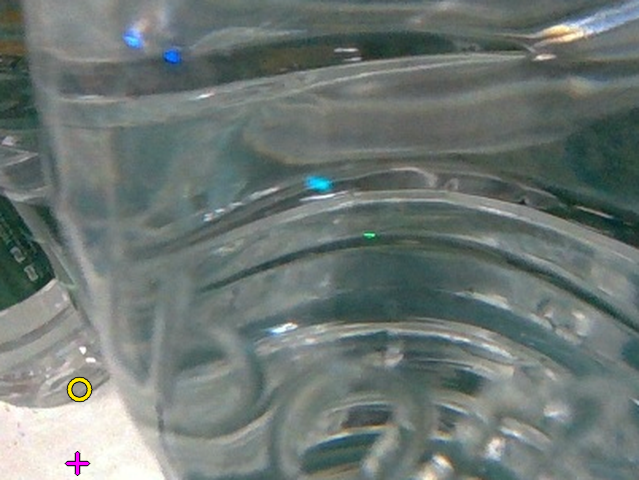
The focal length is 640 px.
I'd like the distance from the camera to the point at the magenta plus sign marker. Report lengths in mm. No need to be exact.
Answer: 226 millimeters
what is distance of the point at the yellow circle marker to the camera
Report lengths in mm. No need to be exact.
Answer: 239 millimeters
